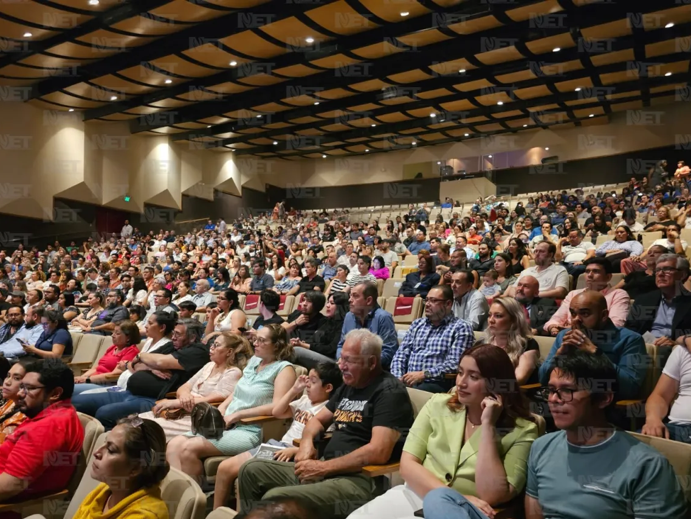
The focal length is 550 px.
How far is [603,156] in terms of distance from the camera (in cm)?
1784

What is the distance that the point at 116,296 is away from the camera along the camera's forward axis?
6.90 metres

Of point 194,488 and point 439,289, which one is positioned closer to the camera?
point 194,488

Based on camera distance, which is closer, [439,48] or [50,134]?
[439,48]

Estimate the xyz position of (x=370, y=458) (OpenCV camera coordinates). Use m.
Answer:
(0.09, 0.74, 2.04)

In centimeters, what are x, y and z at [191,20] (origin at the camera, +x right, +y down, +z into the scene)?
(-276, -428, 978)

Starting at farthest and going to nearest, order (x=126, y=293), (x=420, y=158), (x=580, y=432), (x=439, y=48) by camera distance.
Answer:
(x=420, y=158)
(x=439, y=48)
(x=126, y=293)
(x=580, y=432)

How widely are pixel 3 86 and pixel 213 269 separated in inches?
350

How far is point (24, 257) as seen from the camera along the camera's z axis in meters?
12.0

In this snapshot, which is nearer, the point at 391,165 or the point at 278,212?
the point at 278,212

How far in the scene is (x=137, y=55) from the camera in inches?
427

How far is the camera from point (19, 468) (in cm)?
198

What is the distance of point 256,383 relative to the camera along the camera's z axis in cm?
297

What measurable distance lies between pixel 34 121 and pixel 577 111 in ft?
49.4

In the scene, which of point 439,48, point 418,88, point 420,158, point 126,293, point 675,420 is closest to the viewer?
point 675,420

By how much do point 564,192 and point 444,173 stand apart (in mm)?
6914

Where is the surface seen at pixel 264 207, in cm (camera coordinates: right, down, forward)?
(-353, -223, 2366)

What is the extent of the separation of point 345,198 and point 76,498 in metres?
22.2

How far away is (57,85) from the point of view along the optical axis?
12.7 m

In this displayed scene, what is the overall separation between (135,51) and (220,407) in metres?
9.93

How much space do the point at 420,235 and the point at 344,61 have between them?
5003 mm

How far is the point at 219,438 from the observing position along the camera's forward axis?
260 centimetres

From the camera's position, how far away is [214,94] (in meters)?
14.0
